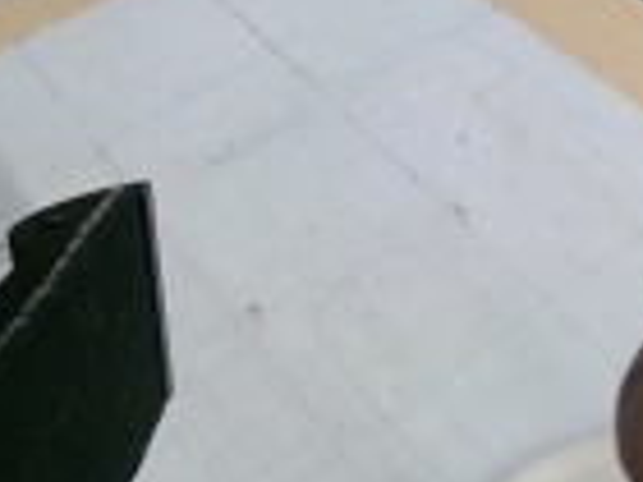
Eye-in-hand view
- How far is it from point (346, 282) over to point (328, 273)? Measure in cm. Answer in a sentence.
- The vector from point (346, 282) to point (328, 273) has a length of 1.2 cm.
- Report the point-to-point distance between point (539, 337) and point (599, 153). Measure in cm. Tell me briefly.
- The distance of point (539, 337) from point (599, 153) is about 12.6 cm.
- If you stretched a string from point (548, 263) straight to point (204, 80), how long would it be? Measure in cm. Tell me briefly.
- Going straight from point (548, 263) to point (204, 80) covers 25.9 cm.
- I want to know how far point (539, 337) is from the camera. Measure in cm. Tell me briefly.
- The scene depth at point (539, 337) is 46.5 cm.
